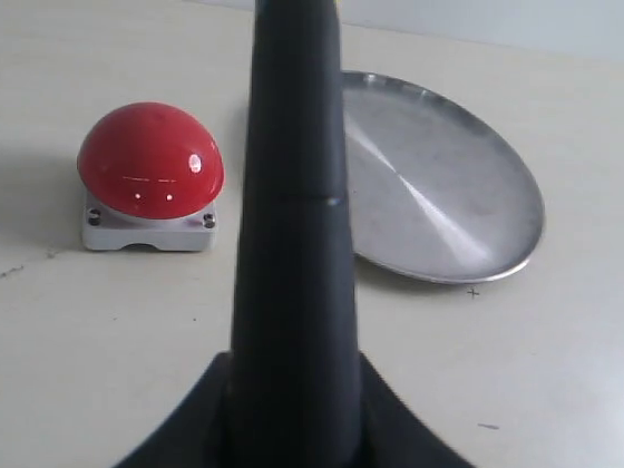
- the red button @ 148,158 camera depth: 33.7 centimetres.
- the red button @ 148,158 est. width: 8.8 centimetres.
